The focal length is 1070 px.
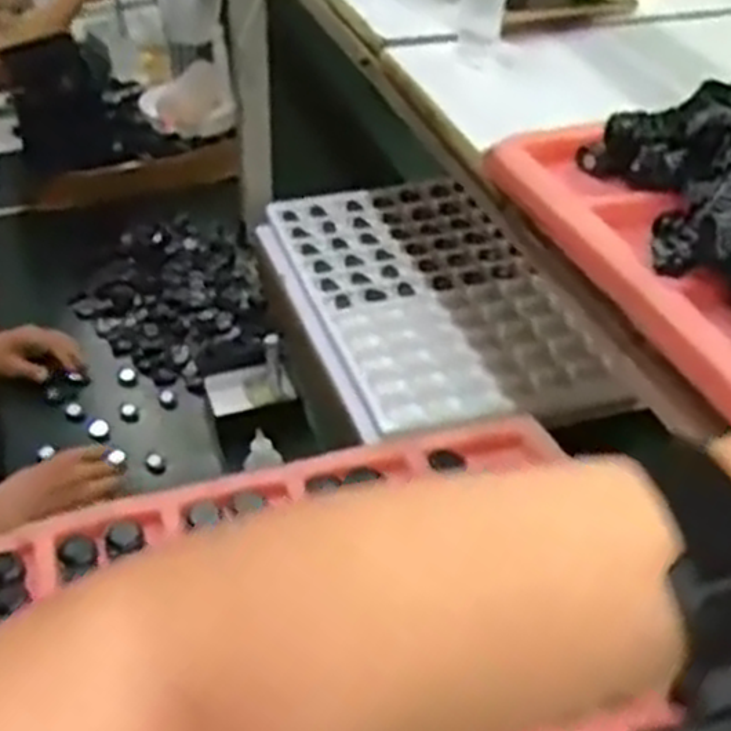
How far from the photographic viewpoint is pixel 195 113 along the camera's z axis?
62.31 inches

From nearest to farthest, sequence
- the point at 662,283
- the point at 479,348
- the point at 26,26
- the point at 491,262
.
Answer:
the point at 662,283
the point at 479,348
the point at 491,262
the point at 26,26

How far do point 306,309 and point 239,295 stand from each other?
164mm

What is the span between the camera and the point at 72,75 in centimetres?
159.6

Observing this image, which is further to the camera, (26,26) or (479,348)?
(26,26)

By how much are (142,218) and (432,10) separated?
69.0 centimetres

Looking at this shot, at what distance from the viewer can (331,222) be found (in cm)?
137.8

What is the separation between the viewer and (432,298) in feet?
4.17

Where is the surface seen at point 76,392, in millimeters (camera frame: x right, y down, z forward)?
(-352, 33, 1275)

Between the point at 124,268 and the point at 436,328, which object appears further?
the point at 124,268

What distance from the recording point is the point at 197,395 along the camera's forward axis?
1.26 meters

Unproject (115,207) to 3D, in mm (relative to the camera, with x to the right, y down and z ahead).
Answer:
(-384, -242, 1615)

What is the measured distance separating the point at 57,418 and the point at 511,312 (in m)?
0.55

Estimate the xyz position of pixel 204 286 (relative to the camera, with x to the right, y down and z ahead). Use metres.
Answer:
(-0.214, -0.106, 1.410)

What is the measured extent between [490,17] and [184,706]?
0.73 meters

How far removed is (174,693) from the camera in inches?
10.17

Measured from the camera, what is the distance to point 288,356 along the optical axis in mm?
1253

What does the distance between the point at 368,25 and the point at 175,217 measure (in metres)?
0.66

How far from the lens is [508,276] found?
130.3cm

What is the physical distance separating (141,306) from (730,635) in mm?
1154

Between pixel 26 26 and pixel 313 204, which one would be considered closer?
pixel 313 204

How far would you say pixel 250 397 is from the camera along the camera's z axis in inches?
47.87

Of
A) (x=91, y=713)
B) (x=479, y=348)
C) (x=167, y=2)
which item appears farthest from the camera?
(x=167, y=2)
